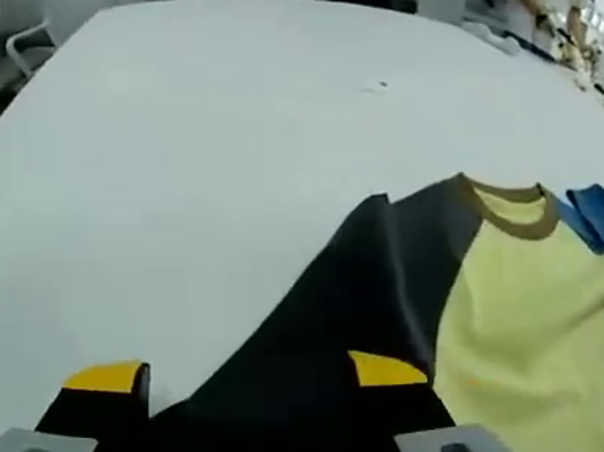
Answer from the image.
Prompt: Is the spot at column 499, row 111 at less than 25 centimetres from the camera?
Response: no

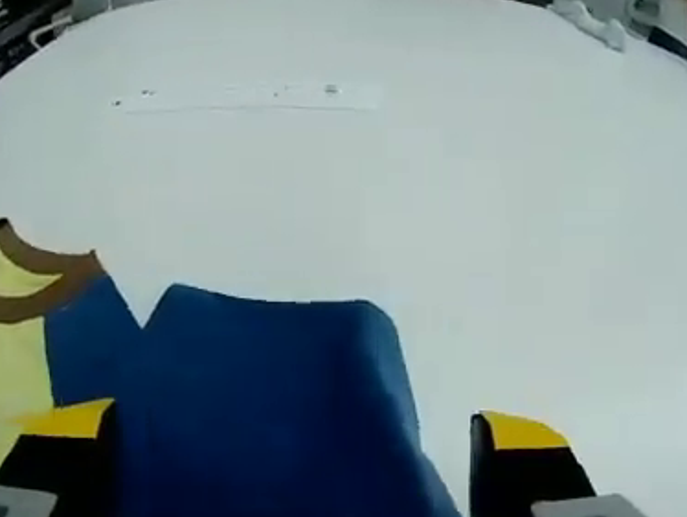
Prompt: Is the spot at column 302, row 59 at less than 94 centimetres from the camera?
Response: yes

